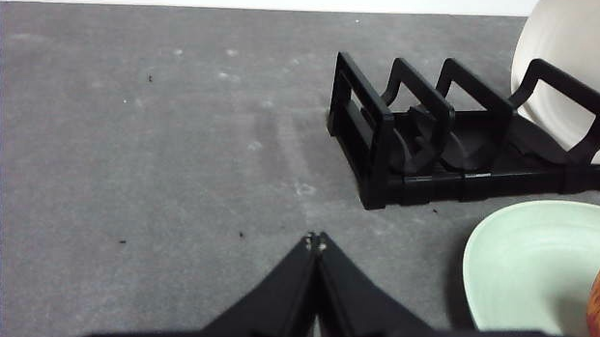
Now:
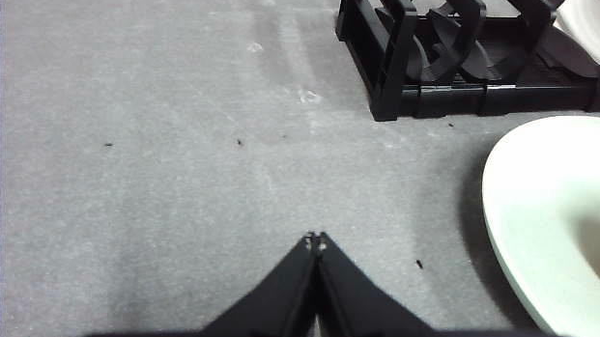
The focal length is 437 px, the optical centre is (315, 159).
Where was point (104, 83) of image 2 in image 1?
[120, 184]
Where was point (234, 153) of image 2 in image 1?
[236, 244]
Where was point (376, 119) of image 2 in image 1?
[366, 207]
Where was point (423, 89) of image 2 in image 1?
[407, 179]
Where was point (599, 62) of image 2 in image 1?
[566, 149]
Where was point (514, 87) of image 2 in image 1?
[489, 175]
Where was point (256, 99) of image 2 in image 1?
[256, 194]
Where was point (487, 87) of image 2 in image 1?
[465, 176]
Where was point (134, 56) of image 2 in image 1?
[147, 158]
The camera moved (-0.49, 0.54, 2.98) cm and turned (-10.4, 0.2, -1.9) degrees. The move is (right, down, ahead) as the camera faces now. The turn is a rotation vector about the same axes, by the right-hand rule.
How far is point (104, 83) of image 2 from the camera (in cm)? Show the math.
Same point in image 1: (120, 184)
Lens distortion: small
Corrected for the turn = (120, 184) rotated by (10.4, -0.2, 1.9) degrees = (117, 98)
Shift in y = 98 - 83 = 15 px
Pixels from centre = 98 - 159 = -61 px
Depth = (focal length · move down - pixels from centre · move ahead) / shift = (437 · 0.54 - (-61) · 2.98) / 15 = (235.98 - (-181.78)) / 15 = 417.76 / 15 = 27.9 cm
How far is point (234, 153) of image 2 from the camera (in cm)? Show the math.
Same point in image 1: (236, 244)
Lens distortion: small
Corrected for the turn = (236, 244) rotated by (10.4, -0.2, 1.9) degrees = (234, 161)
Shift in y = 161 - 153 = 8 px, too small to triangulate
Estimated depth ≈ 25.9 cm
